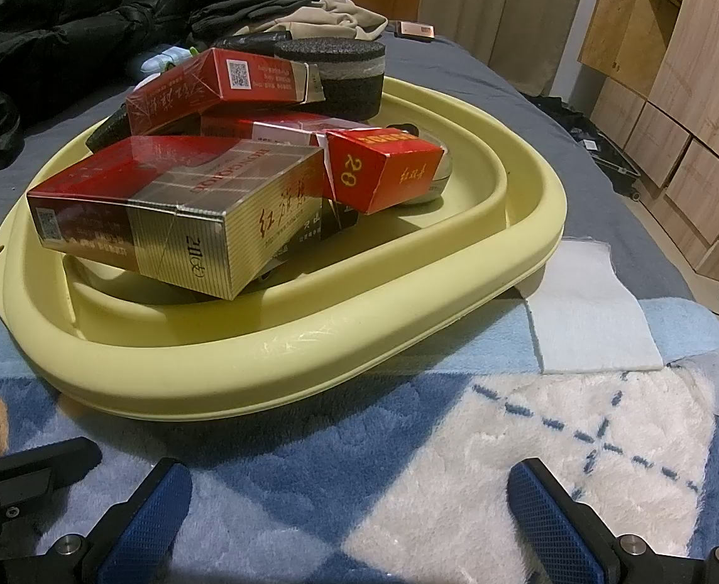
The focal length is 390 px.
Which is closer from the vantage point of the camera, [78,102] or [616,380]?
[616,380]

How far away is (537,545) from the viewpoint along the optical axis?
0.263 feet

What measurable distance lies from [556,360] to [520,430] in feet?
0.11

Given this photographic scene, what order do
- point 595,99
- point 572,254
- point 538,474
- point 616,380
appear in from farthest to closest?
point 595,99 → point 572,254 → point 616,380 → point 538,474

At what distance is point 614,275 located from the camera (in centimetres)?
16.5

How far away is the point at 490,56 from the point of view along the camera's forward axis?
1654 millimetres

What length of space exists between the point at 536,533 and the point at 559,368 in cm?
5.9

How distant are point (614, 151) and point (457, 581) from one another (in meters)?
2.00

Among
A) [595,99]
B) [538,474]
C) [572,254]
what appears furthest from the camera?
[595,99]

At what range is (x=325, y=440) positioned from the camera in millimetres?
101

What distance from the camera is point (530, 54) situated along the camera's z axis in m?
1.62

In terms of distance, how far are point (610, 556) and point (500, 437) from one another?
0.161ft

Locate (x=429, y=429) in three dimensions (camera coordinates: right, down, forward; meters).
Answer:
(0.020, 0.039, 0.105)

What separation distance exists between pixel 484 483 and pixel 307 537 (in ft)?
0.17

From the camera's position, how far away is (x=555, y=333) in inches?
5.22

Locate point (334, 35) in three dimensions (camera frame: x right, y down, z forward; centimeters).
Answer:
(-3.2, -35.8, 45.6)

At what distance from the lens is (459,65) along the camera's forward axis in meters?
0.46

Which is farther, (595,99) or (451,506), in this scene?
(595,99)

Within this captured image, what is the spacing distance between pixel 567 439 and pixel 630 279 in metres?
0.11

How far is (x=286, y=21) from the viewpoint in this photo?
43.4 centimetres

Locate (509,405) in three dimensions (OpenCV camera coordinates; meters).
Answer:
(0.046, 0.033, 0.110)

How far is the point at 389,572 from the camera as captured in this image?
0.255ft
